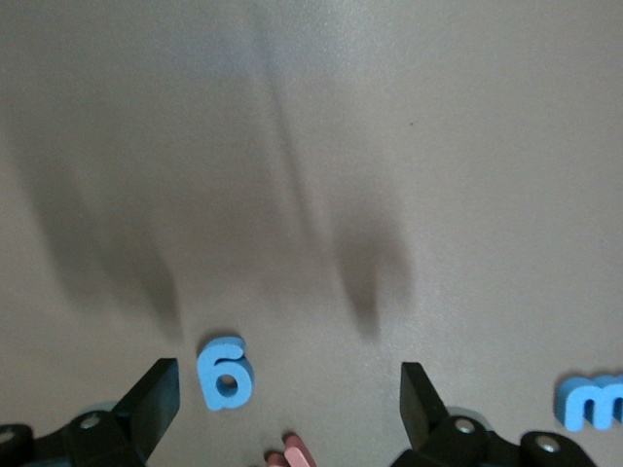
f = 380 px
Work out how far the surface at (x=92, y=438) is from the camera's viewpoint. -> I'd estimate 99 millimeters.
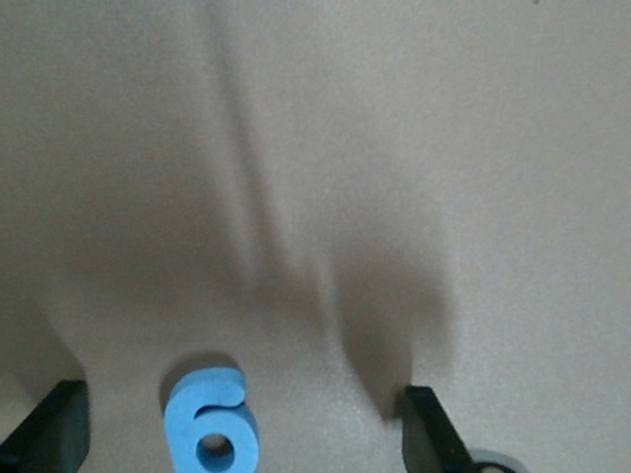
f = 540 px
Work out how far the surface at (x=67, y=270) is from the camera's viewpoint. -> I'd estimate 135 millimeters.
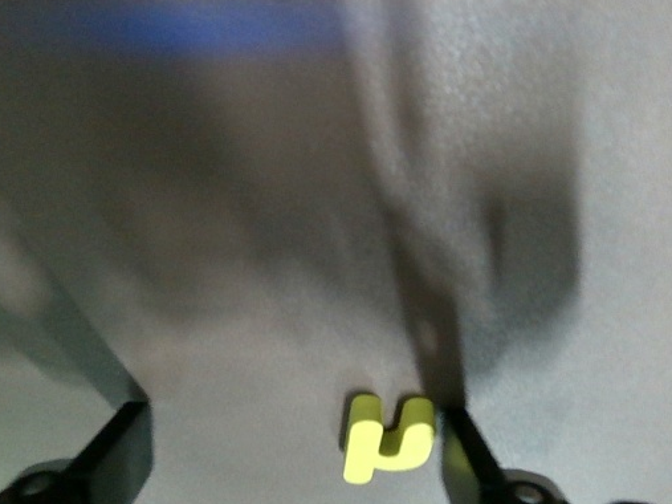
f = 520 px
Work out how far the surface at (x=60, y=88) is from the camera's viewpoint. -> I'd estimate 87 millimeters.
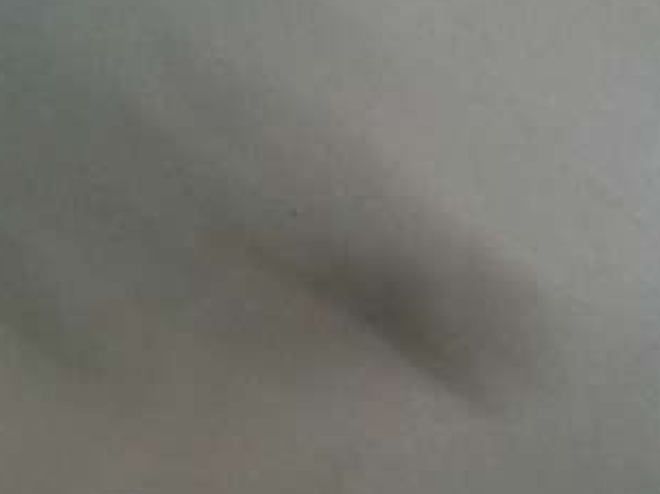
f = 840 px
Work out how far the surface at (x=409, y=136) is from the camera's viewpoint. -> I'd estimate 199 millimeters.
